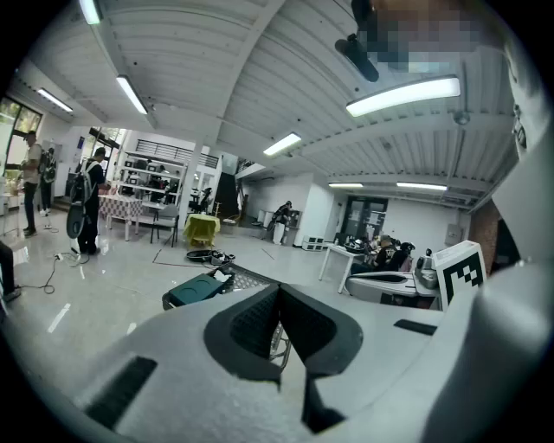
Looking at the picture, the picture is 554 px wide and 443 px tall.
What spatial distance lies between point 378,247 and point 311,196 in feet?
8.798

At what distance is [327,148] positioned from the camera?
8.282ft

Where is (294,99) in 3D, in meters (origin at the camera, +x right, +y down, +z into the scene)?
(0.256, -1.859, 1.564)

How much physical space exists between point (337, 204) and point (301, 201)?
1801mm

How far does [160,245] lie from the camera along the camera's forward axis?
204.5 cm

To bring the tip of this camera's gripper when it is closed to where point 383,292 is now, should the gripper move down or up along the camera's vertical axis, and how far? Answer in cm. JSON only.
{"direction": "down", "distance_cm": 4.5}

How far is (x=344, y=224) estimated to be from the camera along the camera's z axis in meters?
5.500

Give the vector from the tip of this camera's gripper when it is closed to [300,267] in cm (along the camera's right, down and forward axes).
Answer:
(52.1, 104.7, 279.9)

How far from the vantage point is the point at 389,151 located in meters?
2.032

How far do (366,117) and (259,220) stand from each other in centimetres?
554.3

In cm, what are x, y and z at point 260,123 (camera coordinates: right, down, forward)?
(-36.0, -206.4, 239.0)

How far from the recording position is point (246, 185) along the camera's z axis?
8.410 m

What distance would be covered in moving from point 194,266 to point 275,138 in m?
3.246

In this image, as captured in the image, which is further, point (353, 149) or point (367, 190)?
point (367, 190)

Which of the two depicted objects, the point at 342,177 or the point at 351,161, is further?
the point at 342,177

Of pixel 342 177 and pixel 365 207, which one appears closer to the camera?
pixel 342 177

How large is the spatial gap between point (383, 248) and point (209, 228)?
10.307 feet

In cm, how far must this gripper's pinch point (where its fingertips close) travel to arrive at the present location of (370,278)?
15.9

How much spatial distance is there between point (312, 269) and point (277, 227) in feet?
6.242

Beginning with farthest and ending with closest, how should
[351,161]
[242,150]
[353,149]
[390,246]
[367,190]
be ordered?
[367,190] > [242,150] > [351,161] > [353,149] > [390,246]

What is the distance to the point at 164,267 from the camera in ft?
4.910

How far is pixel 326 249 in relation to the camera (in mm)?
5187

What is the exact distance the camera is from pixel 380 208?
440.0cm

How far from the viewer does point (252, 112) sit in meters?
2.041

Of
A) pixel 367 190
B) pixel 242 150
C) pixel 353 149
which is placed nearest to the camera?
pixel 353 149

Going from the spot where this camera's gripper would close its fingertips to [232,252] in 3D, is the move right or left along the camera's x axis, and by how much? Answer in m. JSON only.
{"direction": "left", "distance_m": 1.048}

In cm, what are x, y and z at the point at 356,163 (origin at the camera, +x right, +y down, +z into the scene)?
(211.7, -153.5, 307.9)
